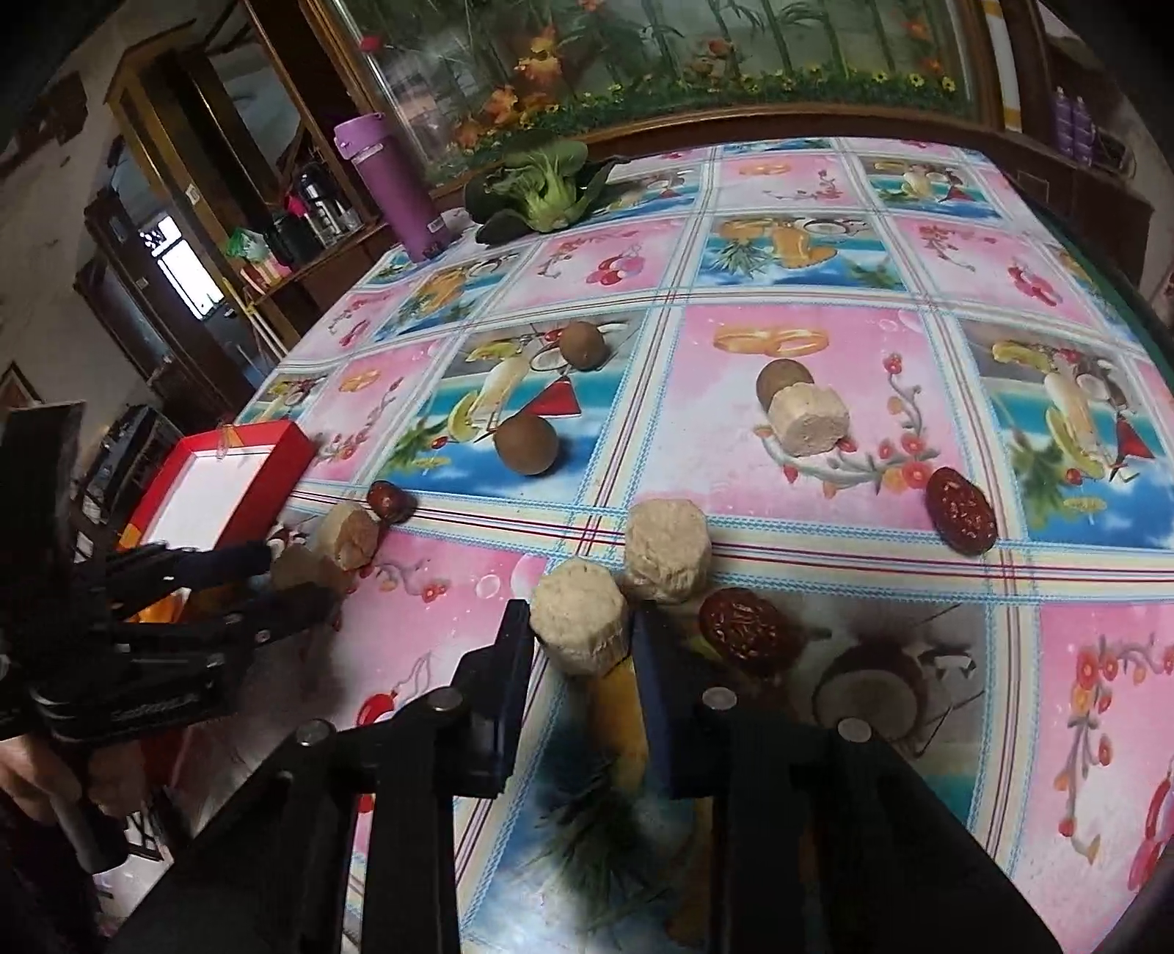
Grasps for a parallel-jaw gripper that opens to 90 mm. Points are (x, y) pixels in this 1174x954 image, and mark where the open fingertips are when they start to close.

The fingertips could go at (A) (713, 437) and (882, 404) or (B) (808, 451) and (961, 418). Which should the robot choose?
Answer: A

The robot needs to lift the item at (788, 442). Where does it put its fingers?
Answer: [[727, 410], [874, 419]]

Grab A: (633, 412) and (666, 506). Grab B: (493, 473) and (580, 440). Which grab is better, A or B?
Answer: B

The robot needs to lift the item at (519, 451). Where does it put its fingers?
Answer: [[469, 476], [608, 437]]

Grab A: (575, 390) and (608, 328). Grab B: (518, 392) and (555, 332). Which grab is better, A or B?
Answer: A

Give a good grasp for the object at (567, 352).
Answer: [[543, 352], [641, 357]]

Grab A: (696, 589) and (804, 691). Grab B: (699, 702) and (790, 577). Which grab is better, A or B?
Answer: B

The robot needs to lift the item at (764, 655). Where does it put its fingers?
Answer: [[701, 694], [788, 584]]

